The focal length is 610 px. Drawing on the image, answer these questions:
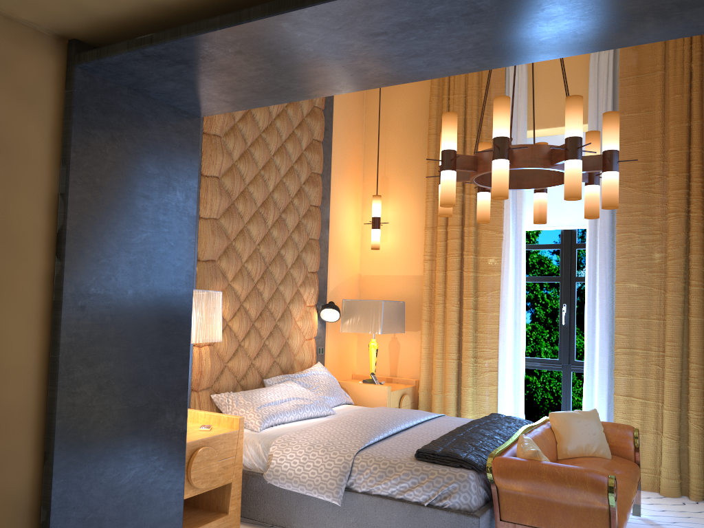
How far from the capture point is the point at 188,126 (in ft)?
7.90

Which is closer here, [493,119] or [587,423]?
[493,119]

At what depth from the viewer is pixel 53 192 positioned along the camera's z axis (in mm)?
1949

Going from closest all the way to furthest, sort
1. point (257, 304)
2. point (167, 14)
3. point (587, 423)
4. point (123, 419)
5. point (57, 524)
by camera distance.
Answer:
point (167, 14) < point (57, 524) < point (123, 419) < point (587, 423) < point (257, 304)

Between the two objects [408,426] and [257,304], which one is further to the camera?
[257,304]

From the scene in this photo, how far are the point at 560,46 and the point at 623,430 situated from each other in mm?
3247

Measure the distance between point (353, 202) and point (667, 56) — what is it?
298 cm

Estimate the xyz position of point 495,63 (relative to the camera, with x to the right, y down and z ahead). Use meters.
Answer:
(0.43, -0.64, 1.84)

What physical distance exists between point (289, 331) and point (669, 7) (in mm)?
3927

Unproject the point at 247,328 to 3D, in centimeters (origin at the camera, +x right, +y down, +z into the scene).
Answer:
(-78, 38, 454)

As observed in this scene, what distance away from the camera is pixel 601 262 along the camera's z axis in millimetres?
4980

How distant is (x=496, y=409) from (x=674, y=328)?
1580mm

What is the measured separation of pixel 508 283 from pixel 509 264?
0.56ft

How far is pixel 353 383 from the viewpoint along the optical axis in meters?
5.42

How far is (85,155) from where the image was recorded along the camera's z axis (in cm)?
200

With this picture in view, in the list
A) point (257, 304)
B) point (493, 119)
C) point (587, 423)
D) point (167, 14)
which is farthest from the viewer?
point (257, 304)

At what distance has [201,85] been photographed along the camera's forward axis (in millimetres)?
2107

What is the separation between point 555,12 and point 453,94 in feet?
14.1

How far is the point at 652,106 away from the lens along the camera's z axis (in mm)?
4874

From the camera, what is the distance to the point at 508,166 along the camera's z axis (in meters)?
3.16

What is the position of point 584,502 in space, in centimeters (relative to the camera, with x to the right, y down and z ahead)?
(112, 109, 294)

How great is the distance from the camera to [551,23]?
62.0 inches

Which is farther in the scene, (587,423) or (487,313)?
(487,313)
